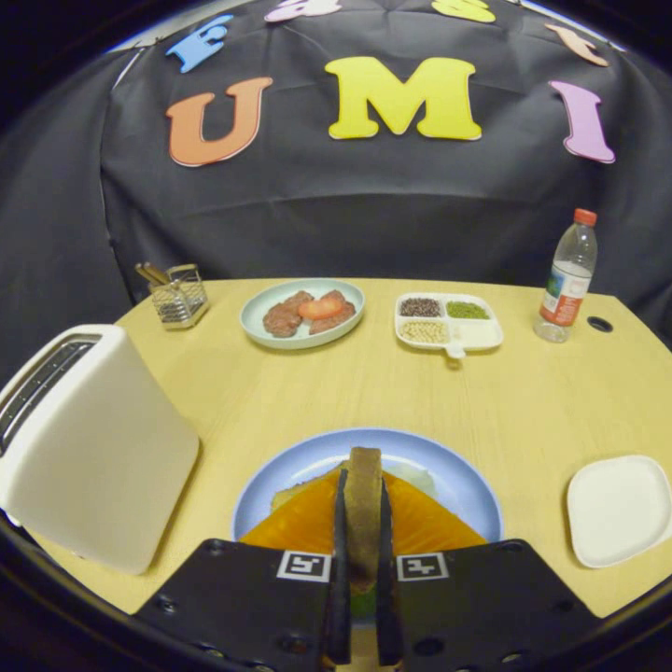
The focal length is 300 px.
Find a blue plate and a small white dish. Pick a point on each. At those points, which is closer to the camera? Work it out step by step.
Blue plate: pixel (314, 455), depth ≈ 24.6 cm
Small white dish: pixel (317, 286), depth ≈ 56.4 cm
Depths: 24.6 < 56.4
Answer: blue plate
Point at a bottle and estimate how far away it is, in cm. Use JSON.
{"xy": [575, 258], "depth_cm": 33.6}
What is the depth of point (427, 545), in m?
0.07
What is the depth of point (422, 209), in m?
0.63
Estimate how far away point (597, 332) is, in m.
0.45
